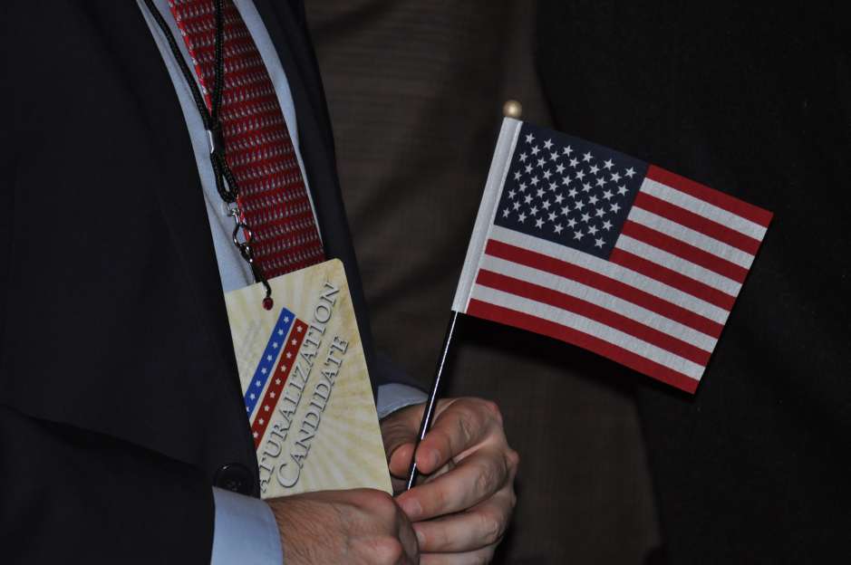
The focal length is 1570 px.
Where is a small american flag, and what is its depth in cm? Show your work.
Location: (607, 252)
Endpoints: (479, 208), (735, 298)
Apparent size = sqrt((735 - 479)^2 + (298 - 208)^2) = 271 px
Physical size ≈ 15.3 cm
Distance from the camera = focal length * physical size / apparent size = 1570 * 15.3 / 271 = 88.6 cm
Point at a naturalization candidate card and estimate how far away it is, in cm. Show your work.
Location: (306, 385)
Endpoints: (283, 276), (330, 488)
Apparent size = sqrt((330 - 283)^2 + (488 - 276)^2) = 217 px
Physical size ≈ 11.2 cm
Distance from the camera = focal length * physical size / apparent size = 1570 * 11.2 / 217 = 81.0 cm
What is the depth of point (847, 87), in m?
0.87
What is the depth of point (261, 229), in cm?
83.2
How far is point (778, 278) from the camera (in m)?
0.94
